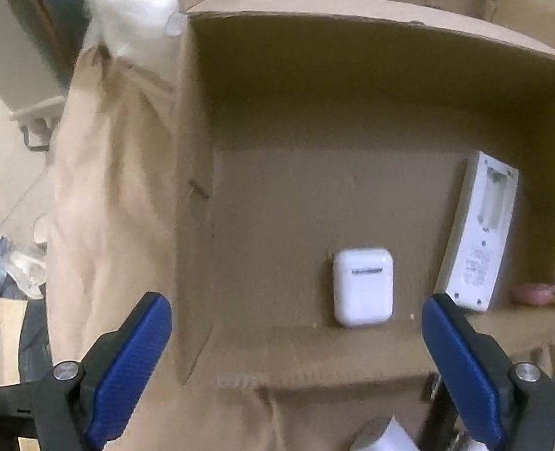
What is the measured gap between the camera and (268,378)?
0.549ft

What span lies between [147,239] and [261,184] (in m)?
0.106

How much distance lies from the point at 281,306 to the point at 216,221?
0.077 meters

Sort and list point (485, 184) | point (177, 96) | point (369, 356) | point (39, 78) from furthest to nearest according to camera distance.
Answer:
point (39, 78)
point (485, 184)
point (369, 356)
point (177, 96)

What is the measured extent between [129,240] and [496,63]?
311mm

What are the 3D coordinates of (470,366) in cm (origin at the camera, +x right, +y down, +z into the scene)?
(4.5, 3.5, 7.4)

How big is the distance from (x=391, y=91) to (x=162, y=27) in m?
0.184

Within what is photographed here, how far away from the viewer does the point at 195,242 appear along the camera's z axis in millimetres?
203

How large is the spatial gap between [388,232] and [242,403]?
0.166 meters

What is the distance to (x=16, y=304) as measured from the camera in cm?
60.8

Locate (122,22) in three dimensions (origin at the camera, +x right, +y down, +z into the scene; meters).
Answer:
(-0.131, -0.164, 0.247)

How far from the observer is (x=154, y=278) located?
274 mm

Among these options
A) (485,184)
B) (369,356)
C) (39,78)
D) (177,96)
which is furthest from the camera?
(39,78)

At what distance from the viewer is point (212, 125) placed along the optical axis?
26.6 centimetres

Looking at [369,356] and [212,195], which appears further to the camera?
[212,195]

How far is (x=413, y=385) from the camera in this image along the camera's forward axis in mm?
242

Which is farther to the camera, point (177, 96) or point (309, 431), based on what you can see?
point (309, 431)

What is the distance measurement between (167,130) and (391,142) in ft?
0.660

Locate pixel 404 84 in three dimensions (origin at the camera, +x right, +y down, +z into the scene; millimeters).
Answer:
(93, -103, 242)

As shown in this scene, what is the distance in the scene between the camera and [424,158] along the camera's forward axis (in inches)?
10.68

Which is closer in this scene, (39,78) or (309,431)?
(309,431)

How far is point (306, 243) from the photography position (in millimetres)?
264

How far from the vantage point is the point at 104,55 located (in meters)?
0.365
